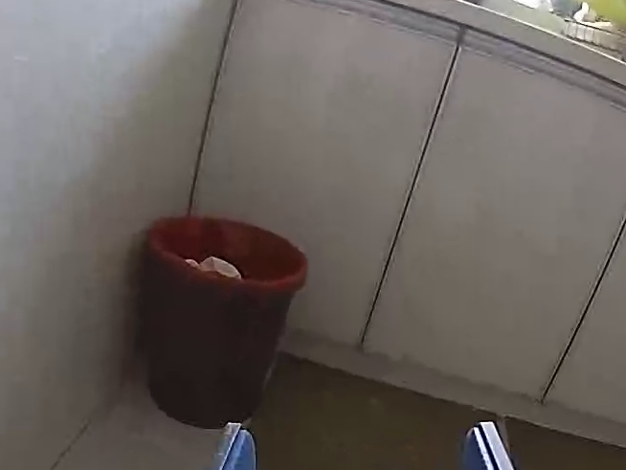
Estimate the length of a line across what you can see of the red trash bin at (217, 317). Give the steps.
True size ≈ 36.7 cm
Opposite edges: (166, 414), (238, 221)
Size in pixels = √((238 − 166)² + (414 − 221)²) = 206 px
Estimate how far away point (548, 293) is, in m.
1.104
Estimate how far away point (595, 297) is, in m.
1.096
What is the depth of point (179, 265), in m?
0.844
